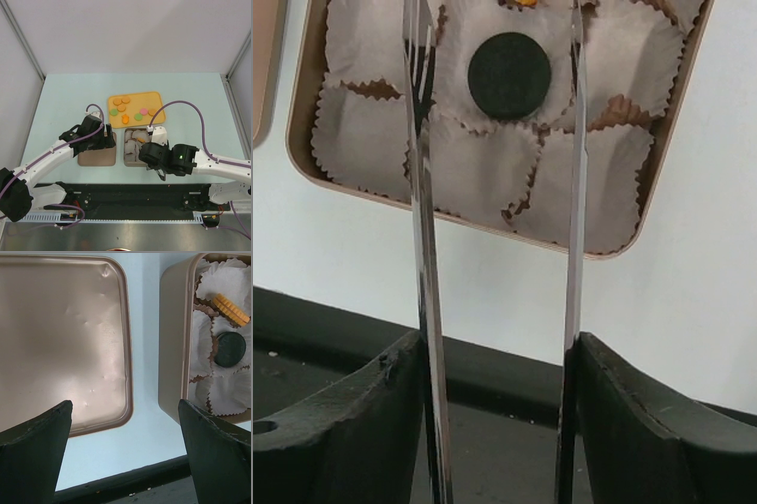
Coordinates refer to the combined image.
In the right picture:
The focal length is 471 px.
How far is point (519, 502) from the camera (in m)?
0.320
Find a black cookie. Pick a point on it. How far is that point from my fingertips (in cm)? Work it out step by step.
Where the fingertips would meet: at (500, 344), depth ~ 14.9 cm
Black cookie: at (508, 58), depth ~ 25.5 cm
Ahead = object depth - fingertip depth = 25.5 - 14.9 = 10.6 cm
Right of the fingertips ~ 0.4 cm
Down from the fingertips ~ -14.4 cm
Straight-line distance = sqrt(ahead**2 + right**2 + down**2) = sqrt(10.6**2 + 0.4**2 + (-14.4)**2) = 17.9 cm
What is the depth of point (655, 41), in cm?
24.4
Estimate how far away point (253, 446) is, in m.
0.052
